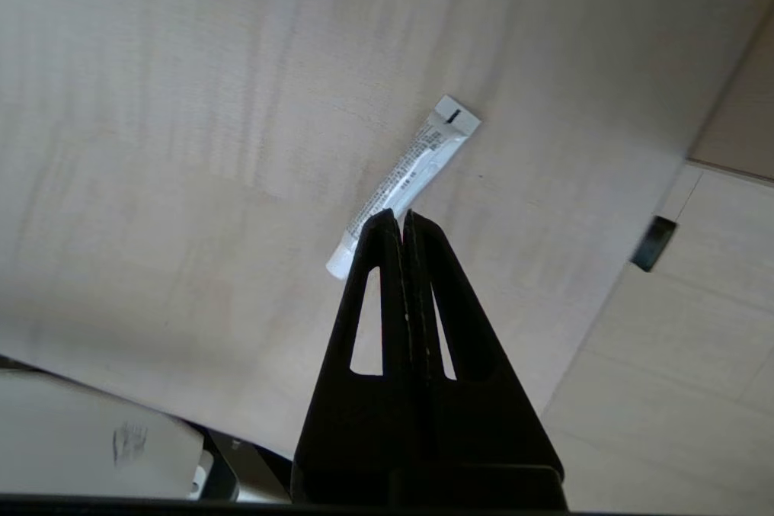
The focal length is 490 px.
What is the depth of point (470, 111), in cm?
17.2
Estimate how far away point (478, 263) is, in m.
0.189
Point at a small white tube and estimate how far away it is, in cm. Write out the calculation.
Position in the image: (403, 184)
Edge pixels: (328, 270), (464, 106)
Apparent size = sqrt((464 - 328)^2 + (270 - 106)^2) = 213 px
Actual size ≈ 7.9 cm
Distance = focal length * actual size / apparent size = 490 * 7.9 / 213 = 18.2 cm
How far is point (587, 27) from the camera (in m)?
0.160
